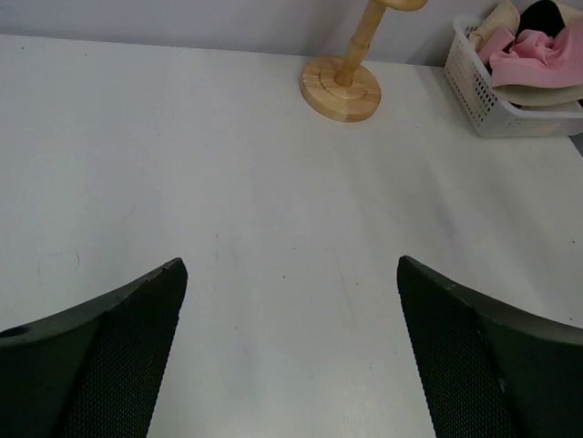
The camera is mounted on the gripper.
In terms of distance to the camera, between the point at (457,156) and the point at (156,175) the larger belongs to the point at (457,156).
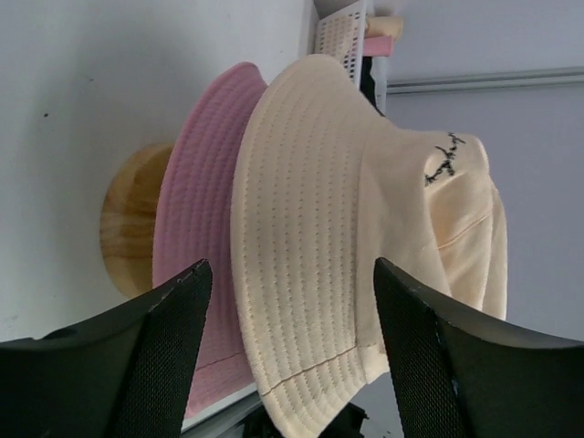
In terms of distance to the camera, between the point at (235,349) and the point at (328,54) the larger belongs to the point at (328,54).
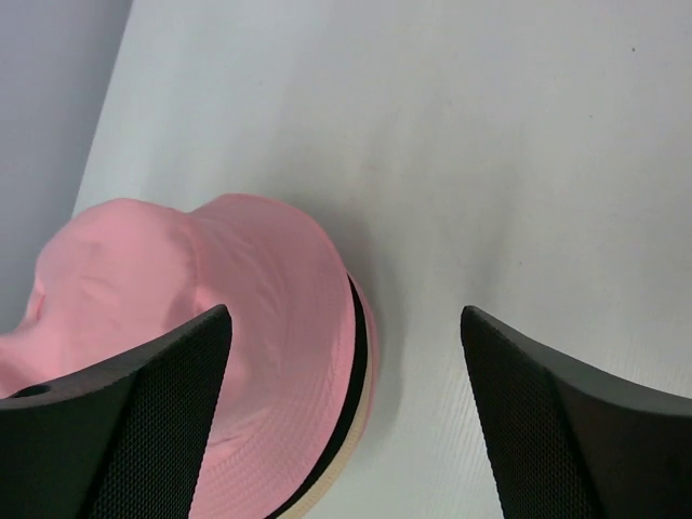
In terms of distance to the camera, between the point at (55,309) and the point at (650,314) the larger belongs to the point at (650,314).
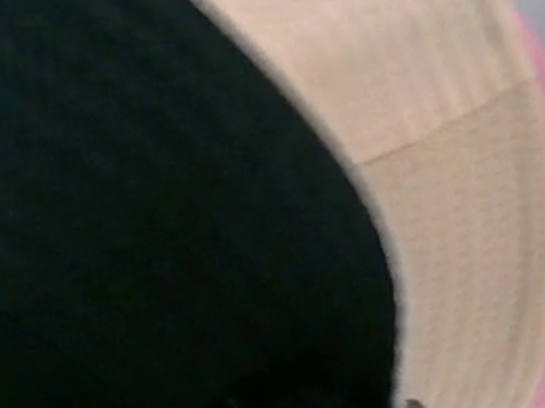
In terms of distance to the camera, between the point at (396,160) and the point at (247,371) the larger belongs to the point at (396,160).
